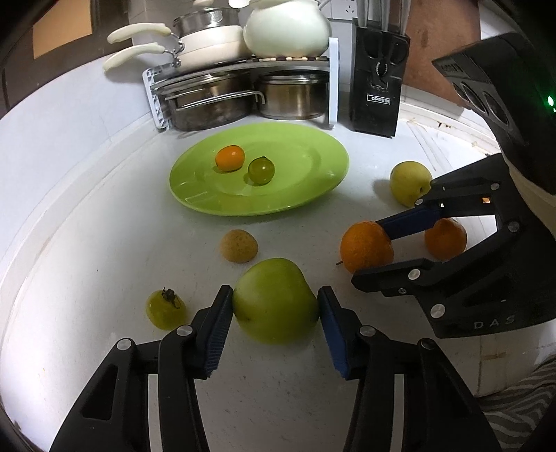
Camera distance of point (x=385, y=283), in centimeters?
11.0 centimeters.
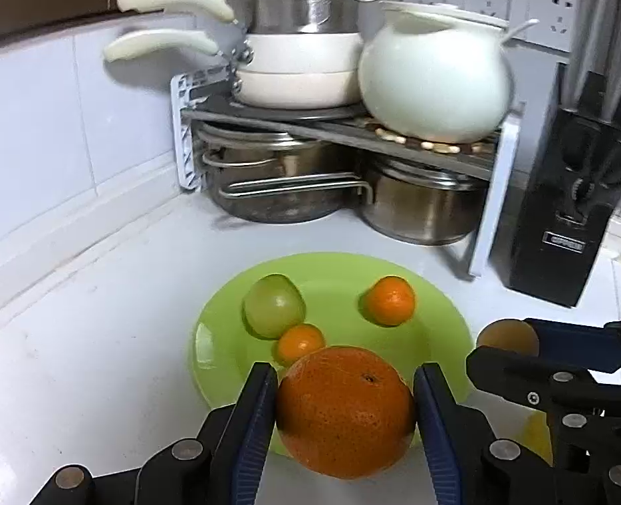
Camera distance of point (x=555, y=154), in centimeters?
30.4 centimeters.
